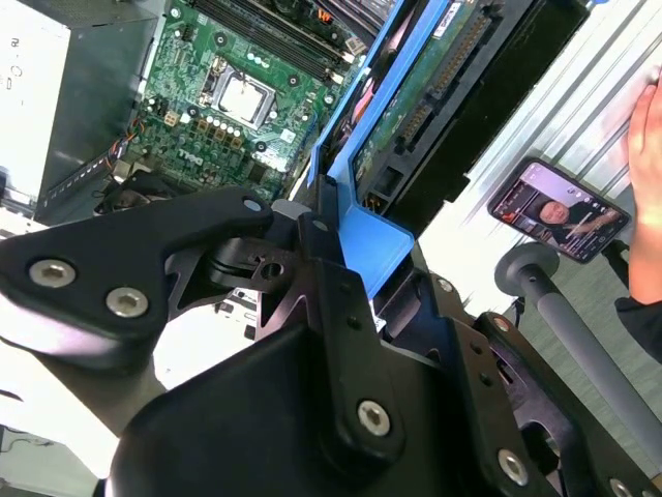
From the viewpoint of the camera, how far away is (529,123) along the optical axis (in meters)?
0.433

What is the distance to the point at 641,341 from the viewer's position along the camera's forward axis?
59.9cm

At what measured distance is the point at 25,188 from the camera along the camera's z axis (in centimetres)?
30.0

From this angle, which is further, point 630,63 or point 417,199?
point 630,63

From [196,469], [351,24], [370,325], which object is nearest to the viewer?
[196,469]

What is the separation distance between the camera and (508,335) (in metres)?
0.116

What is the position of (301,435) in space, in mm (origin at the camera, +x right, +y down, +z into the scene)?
(-5, 30, 64)

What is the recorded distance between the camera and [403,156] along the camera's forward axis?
0.131m

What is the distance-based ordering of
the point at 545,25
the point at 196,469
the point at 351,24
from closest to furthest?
the point at 196,469, the point at 545,25, the point at 351,24

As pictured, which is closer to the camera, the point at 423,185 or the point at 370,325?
the point at 370,325

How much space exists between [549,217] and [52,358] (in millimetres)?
514

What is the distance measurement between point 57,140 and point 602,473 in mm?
349

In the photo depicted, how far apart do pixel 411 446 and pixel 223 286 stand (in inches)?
2.35

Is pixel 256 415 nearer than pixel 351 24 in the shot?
Yes

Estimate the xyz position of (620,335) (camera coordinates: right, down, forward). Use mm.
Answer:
(1235, 383, 1726)

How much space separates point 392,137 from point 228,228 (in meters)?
0.065

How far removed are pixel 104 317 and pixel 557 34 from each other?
0.127 m

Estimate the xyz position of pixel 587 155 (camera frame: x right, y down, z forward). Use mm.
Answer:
(285, -100, 450)

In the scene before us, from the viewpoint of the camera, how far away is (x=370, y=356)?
0.251ft

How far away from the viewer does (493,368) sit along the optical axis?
9.2cm

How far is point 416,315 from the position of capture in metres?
0.122

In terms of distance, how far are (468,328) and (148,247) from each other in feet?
0.247

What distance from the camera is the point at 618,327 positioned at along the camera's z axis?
169.9 cm
